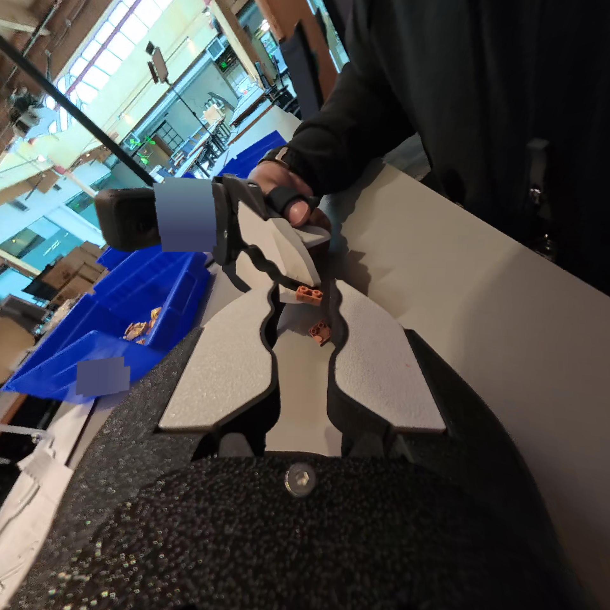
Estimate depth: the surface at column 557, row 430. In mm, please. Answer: Maybe 110 millimetres.
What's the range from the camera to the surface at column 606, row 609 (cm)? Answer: The depth is 8.2 centimetres.
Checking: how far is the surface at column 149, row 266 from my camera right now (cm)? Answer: Looks like 46.3 centimetres.
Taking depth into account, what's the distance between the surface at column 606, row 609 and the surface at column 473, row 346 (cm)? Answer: 9.9 centimetres
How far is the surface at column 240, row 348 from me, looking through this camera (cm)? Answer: Roughly 8.4 centimetres from the viewpoint.
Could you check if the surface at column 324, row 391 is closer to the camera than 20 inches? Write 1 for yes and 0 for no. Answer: 1
